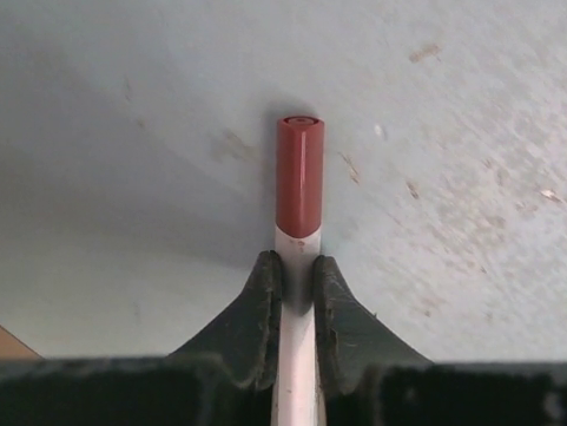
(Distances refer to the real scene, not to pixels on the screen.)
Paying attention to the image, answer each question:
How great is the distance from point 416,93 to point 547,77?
3.4 centimetres

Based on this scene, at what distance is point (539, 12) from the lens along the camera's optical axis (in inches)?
4.69

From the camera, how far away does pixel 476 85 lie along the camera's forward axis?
12.7 cm

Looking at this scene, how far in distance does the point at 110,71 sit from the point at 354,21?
0.207 ft

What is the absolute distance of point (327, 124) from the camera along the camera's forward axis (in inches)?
5.26

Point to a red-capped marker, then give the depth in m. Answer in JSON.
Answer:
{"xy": [300, 191], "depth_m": 0.131}

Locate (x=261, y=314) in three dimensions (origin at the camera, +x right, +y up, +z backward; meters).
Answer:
(-0.004, -0.019, -0.098)

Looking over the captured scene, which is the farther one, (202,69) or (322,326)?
(202,69)

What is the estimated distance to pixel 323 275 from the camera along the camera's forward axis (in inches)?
4.81

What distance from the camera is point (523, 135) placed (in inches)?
5.20

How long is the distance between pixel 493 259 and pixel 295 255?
60 millimetres

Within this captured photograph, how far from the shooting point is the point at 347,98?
13.1 cm

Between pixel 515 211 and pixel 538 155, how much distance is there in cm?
1.7

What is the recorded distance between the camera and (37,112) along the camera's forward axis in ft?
0.448

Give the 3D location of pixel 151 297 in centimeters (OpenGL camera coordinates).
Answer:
(-4.1, -2.6, -16.0)

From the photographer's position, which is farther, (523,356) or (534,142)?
(523,356)

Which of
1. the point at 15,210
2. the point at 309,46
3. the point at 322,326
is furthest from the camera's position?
the point at 15,210

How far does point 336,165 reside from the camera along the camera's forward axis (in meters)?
0.138
